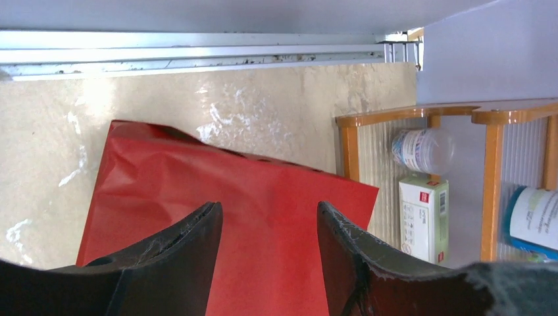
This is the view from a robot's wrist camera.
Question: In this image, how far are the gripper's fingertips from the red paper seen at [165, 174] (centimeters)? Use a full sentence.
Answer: The gap between the jaw tips and the red paper seen at [165, 174] is about 7.5 centimeters.

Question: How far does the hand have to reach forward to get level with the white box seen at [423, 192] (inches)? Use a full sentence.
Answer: To be level with the white box seen at [423, 192], the gripper must still advance 5.1 inches.

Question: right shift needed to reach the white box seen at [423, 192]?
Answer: Yep

